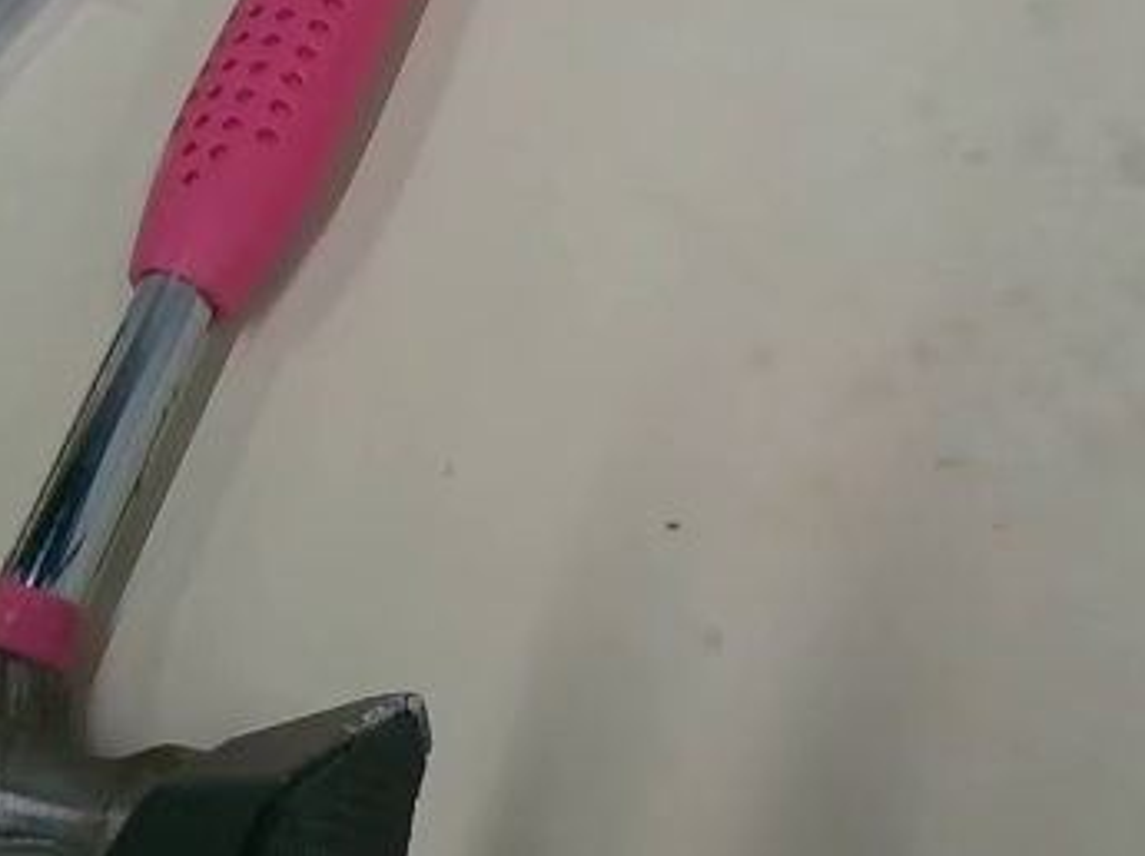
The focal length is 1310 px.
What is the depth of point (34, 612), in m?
0.149
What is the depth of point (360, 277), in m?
0.179
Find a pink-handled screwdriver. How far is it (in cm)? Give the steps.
Location: (257, 137)
Edge pixels: (153, 184), (283, 249)
Apparent span = sqrt((283 - 153)^2 + (249 - 184)^2) = 145 px
True span ≈ 1.8 cm
Distance = focal length * true span / apparent span = 1310 * 1.8 / 145 = 16.3 cm
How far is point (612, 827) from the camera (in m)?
0.146
